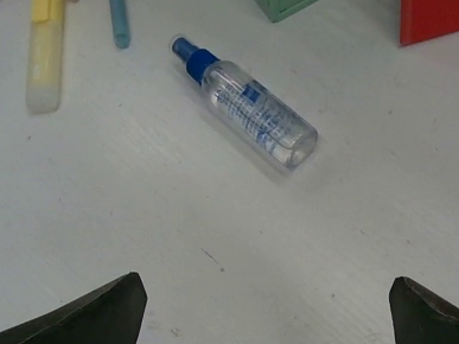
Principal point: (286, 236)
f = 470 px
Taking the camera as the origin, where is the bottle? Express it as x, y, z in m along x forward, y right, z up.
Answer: (0.308, -0.023, 0.085)
